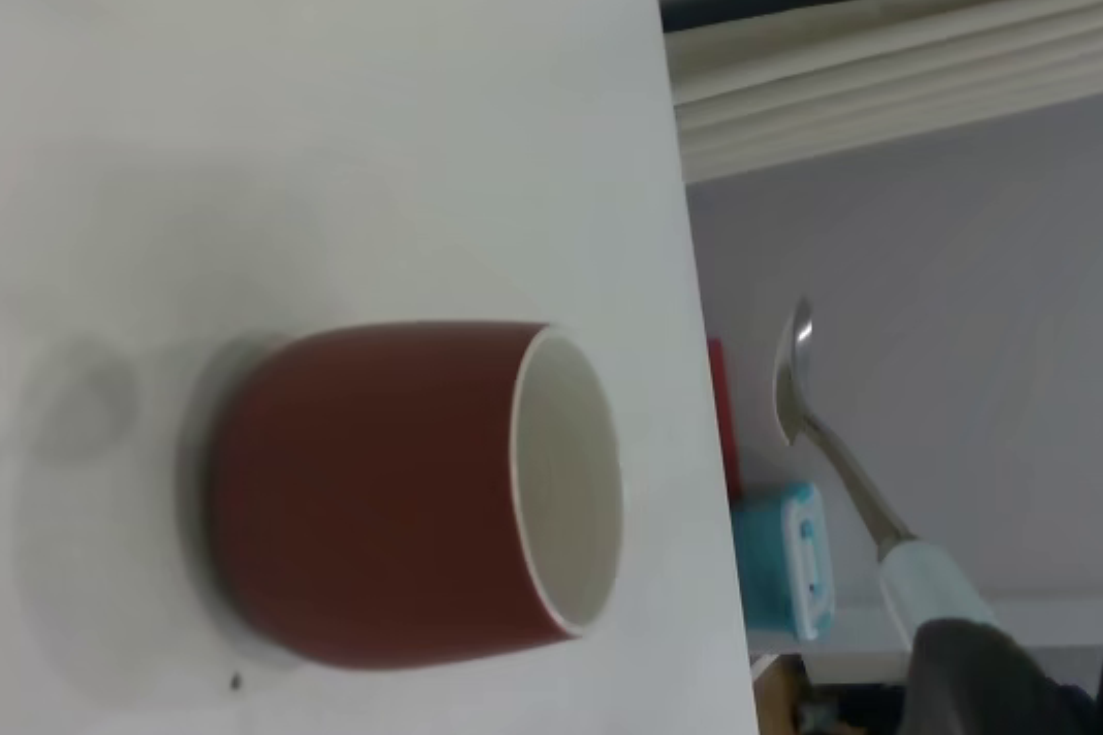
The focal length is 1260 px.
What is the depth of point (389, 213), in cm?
43.7
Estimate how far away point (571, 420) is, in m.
0.355
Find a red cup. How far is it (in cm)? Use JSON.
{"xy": [416, 496], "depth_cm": 29.9}
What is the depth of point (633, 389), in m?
0.667
